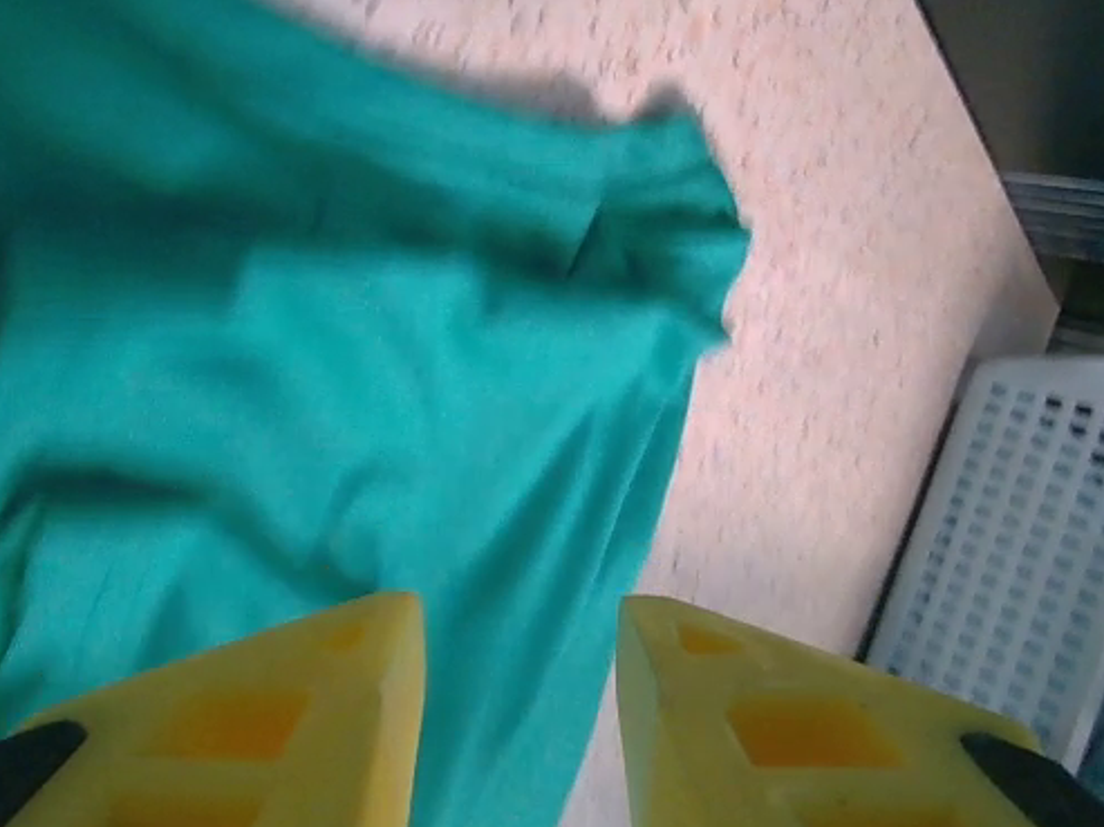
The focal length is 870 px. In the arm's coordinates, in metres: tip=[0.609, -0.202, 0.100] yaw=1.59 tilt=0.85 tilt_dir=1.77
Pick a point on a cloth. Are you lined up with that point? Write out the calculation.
Cloth: pixel (242, 276)
Where the gripper would land if lowered vertically: (173, 423)
Gap right in the picture ≈ 0.011 m
Gap up in the picture ≈ 0.024 m
Picture right, in the arm's axes = (cos(yaw), sin(yaw)) = (cos(1.59), sin(1.59)) = (-0.019, 1.000)
Picture up, in the arm's axes = (-sin(yaw), cos(yaw)) = (-1.000, -0.019)
Move = gap right × picture right + gap up × picture up = 0.011 × (-0.019, 1.000) + 0.024 × (-1.000, -0.019) = (-0.024, 0.011) m
New position = tip + move = (0.609, -0.202) + (-0.024, 0.011) = (0.585, -0.191) m
Length of the move = √((-0.024)² + 0.011²) = 0.026 m
Lined up (within 0.02 m)? 0.026 ≥ 0.02, so no
